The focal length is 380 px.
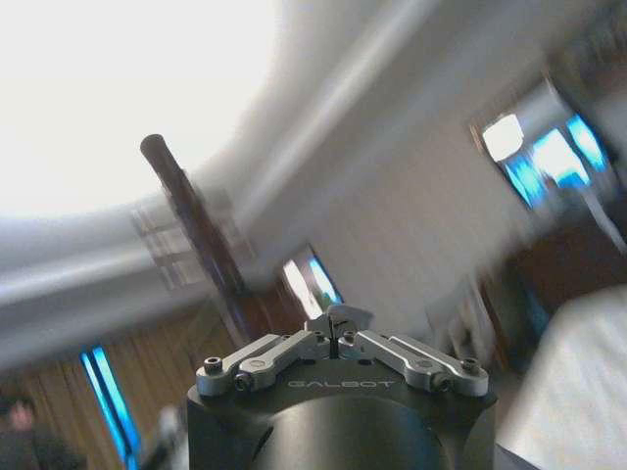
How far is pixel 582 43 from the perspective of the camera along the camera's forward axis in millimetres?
2654
